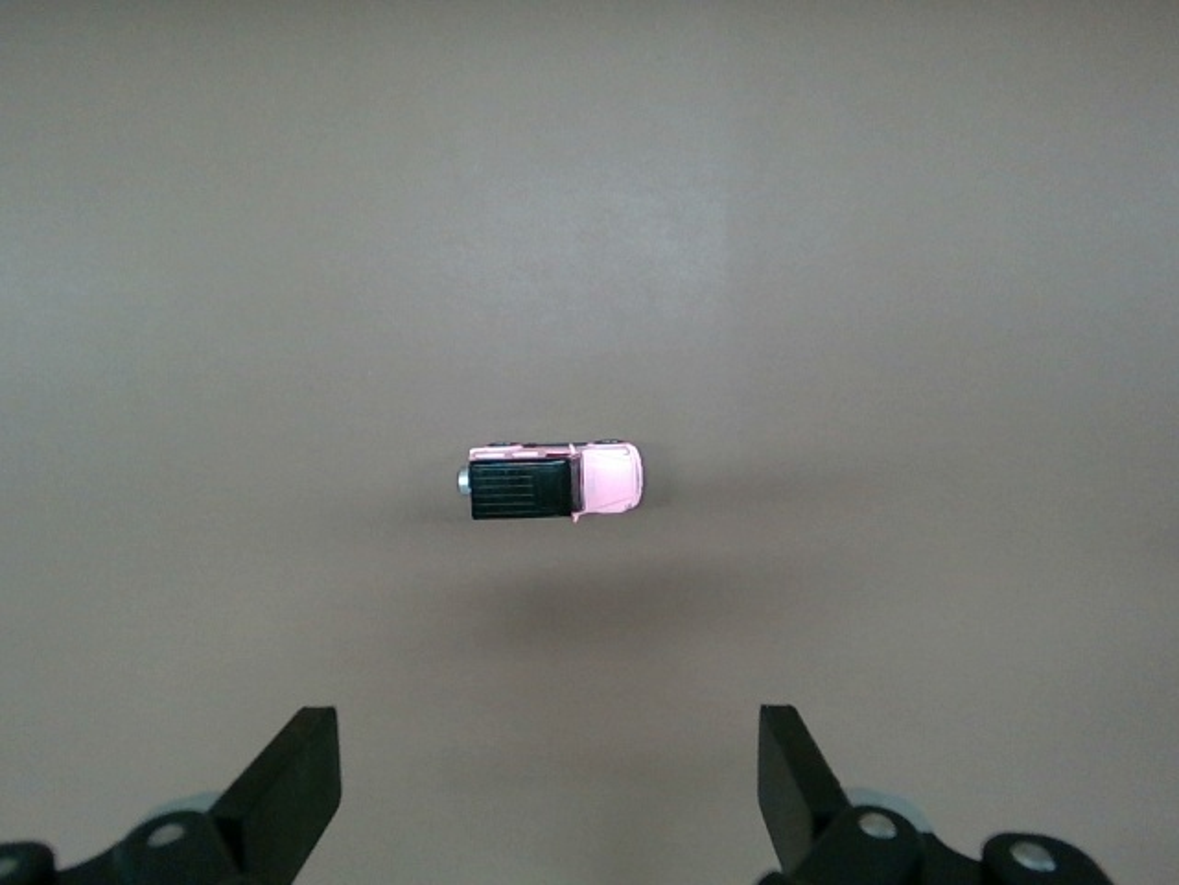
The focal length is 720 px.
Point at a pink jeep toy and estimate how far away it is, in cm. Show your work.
Pixel: (513, 480)
Edge pixels: (459, 483), (642, 480)
Size in pixels = √((642 − 459)² + (483 − 480)²) = 183 px
Real size ≈ 12.8 cm
Distance = focal length × real size ÷ size in pixels = 720 × 12.8 ÷ 183 = 50.4 cm
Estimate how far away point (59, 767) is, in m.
0.581
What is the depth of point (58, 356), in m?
0.537
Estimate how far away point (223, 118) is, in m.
0.513
